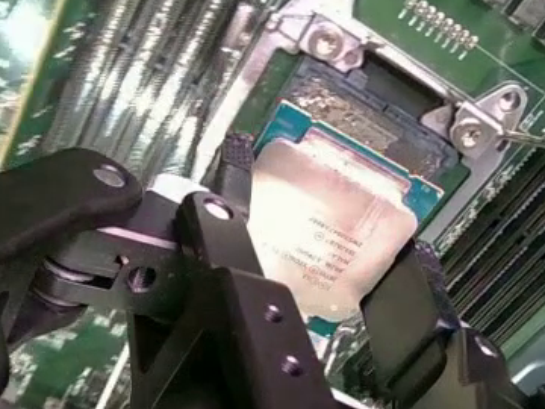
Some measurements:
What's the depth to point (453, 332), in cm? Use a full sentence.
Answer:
Point (453, 332) appears at a camera distance of 12.3 centimeters.
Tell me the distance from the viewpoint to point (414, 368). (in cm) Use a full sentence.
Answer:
From the lens, point (414, 368) is about 12.5 centimeters away.
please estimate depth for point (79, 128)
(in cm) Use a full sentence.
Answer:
The z-distance from the camera to point (79, 128) is 17.1 centimeters.
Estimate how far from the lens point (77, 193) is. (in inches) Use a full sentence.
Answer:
Point (77, 193) sits 3.8 inches from the camera.
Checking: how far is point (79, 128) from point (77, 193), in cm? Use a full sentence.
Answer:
Taking depth into account, point (79, 128) and point (77, 193) are 7.9 centimeters apart.
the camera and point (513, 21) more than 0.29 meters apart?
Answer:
No
